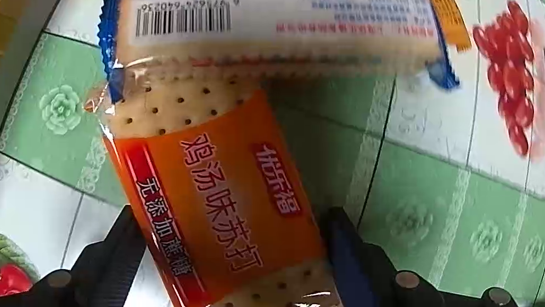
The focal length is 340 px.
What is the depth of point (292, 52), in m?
0.094
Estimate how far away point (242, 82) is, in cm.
10.8
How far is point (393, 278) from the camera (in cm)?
7.3
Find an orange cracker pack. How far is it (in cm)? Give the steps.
Location: (208, 174)
Opposite edges: (150, 248), (301, 187)
Size in the image = √((301 - 150)² + (248 - 187)²) = 163 px
Physical size ≈ 5.1 cm
Distance from the camera = focal length · physical size / size in the image = 340 · 5.1 / 163 = 10.6 cm
